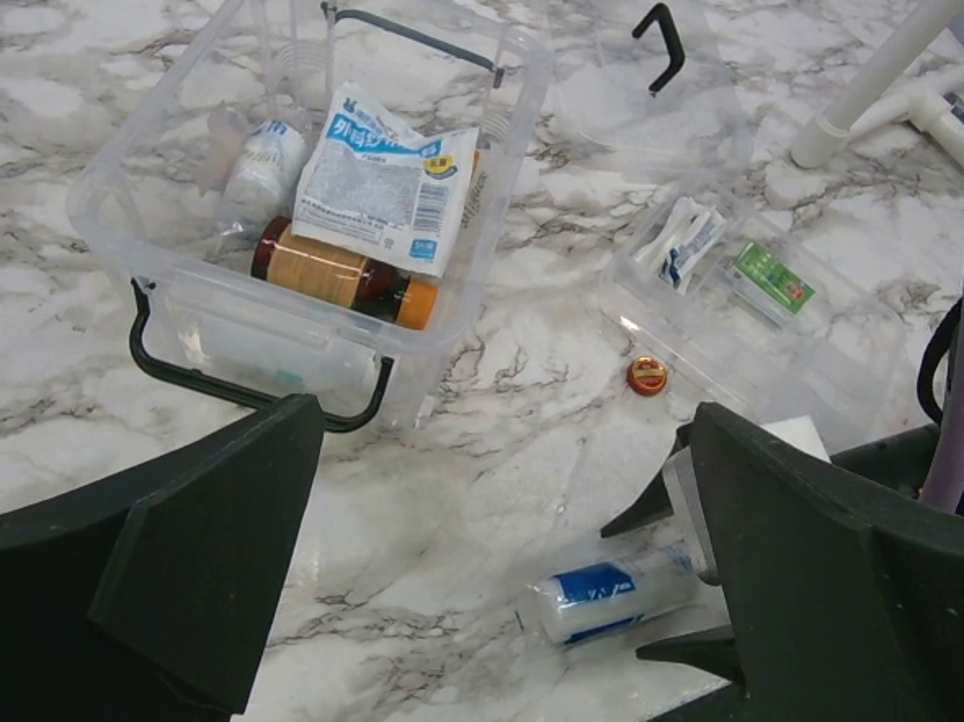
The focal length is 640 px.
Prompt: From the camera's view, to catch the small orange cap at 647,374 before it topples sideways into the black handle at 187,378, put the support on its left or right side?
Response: left

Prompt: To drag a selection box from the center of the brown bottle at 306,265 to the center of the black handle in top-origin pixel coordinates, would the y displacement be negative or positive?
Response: positive

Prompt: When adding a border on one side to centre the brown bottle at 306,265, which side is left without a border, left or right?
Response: right

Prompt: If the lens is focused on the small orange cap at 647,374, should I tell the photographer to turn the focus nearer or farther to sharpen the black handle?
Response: nearer

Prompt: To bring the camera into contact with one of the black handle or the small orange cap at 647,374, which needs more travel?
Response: the small orange cap

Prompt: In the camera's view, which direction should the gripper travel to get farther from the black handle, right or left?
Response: right

